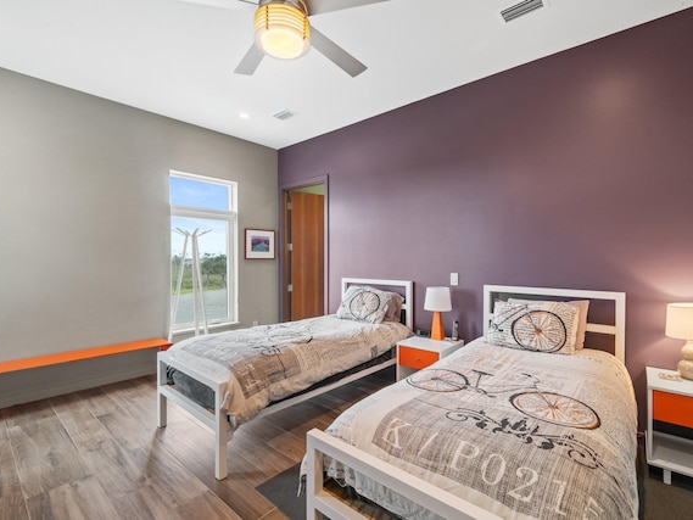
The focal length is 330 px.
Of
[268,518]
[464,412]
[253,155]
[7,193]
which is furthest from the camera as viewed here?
[253,155]

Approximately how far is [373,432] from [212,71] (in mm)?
3167

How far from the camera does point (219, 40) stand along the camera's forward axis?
258 cm

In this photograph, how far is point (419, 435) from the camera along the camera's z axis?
131 centimetres

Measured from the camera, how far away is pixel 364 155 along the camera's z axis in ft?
13.4

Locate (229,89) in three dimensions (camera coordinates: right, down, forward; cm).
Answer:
(-114, -168, 335)

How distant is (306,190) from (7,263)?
3557 mm

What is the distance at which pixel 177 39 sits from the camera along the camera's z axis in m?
2.59

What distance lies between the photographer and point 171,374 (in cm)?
266

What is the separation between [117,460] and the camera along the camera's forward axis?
2268 millimetres

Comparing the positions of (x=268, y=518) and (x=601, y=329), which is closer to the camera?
(x=268, y=518)

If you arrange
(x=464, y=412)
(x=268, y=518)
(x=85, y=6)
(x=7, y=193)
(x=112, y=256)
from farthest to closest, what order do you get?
1. (x=112, y=256)
2. (x=7, y=193)
3. (x=85, y=6)
4. (x=268, y=518)
5. (x=464, y=412)

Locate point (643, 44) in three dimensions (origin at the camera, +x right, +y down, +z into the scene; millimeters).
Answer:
(2154, -1559, 2319)

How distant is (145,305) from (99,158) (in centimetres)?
163

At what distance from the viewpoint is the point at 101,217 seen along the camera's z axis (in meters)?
3.65

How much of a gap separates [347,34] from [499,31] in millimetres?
1118

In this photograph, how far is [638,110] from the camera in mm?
2343

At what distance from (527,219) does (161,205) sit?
3.97m

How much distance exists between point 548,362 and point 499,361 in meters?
0.30

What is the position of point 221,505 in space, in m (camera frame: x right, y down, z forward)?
(-0.68, 1.34, 1.85)

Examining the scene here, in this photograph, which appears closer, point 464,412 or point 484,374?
point 464,412

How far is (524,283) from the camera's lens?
2.86 m

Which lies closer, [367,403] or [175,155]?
[367,403]
